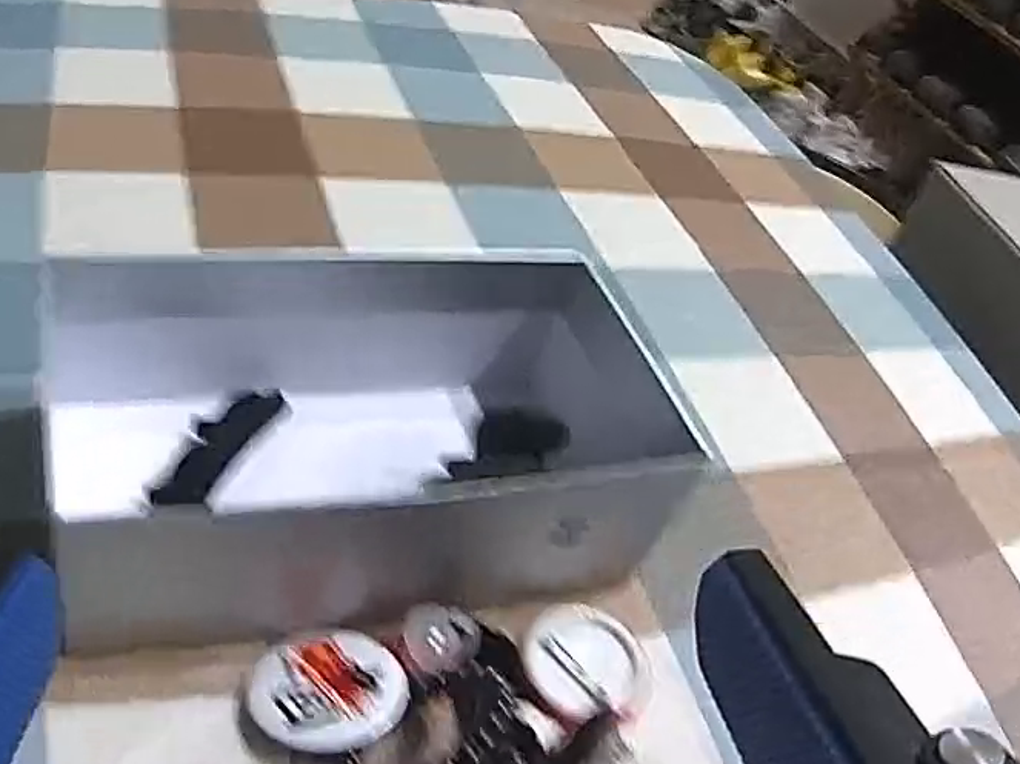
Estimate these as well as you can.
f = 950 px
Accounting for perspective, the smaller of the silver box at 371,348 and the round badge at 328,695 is the round badge.
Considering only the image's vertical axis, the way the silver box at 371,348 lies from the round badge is up.
